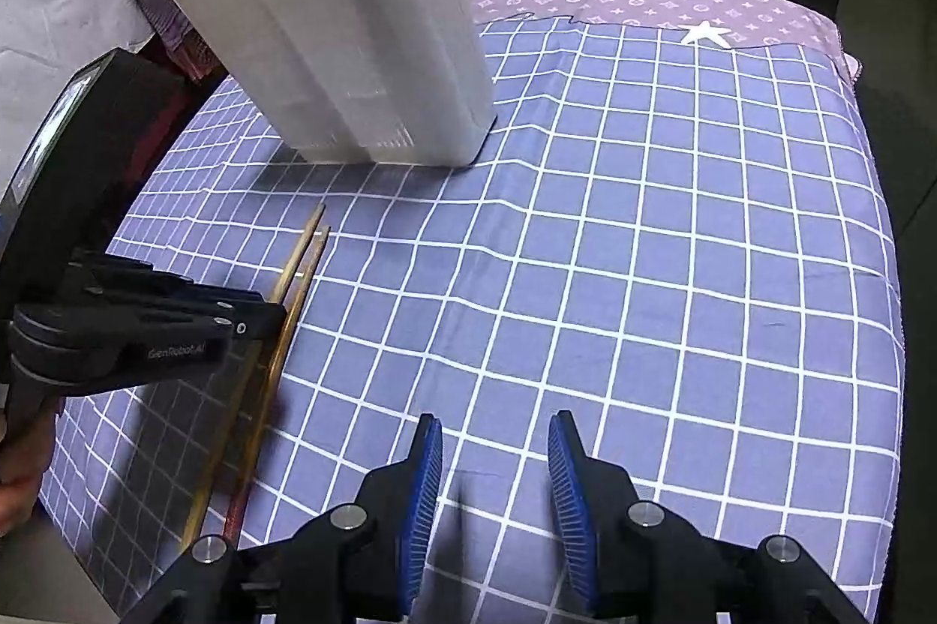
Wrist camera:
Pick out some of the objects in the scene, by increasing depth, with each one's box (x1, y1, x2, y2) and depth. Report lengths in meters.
- wooden chopstick: [224, 226, 330, 544], 0.194 m
- wooden chopstick: [182, 203, 325, 549], 0.196 m

